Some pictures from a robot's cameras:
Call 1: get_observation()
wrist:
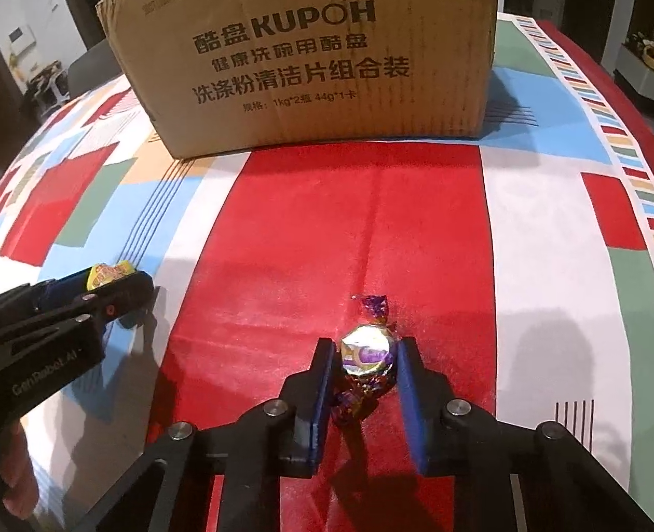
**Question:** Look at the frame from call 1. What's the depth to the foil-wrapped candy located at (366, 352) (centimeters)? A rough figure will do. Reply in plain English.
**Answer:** I'd estimate 12 centimetres.

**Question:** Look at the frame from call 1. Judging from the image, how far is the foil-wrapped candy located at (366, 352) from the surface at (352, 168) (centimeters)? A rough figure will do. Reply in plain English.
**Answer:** I get 12 centimetres.

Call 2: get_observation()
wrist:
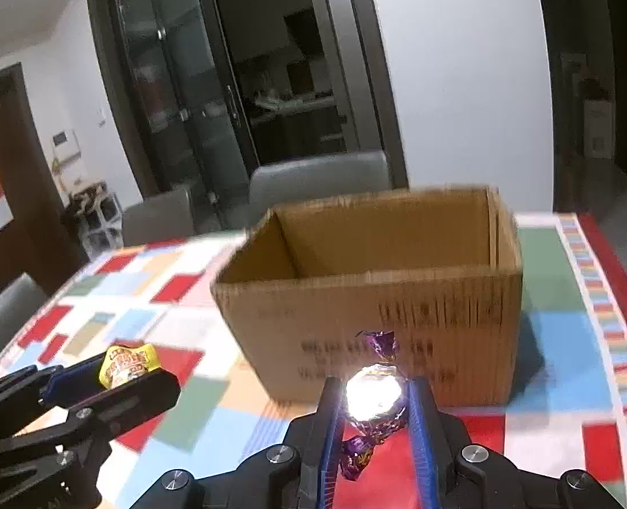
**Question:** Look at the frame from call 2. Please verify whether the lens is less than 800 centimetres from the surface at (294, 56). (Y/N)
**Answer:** Y

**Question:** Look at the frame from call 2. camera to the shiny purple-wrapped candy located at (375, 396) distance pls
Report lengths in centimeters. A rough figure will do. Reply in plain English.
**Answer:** It's 11 centimetres away.

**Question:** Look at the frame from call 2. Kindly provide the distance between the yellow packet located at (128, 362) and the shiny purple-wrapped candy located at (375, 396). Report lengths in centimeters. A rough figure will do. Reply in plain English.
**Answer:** I get 12 centimetres.

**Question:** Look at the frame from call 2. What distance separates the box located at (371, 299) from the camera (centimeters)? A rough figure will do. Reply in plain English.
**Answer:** 23 centimetres, roughly.

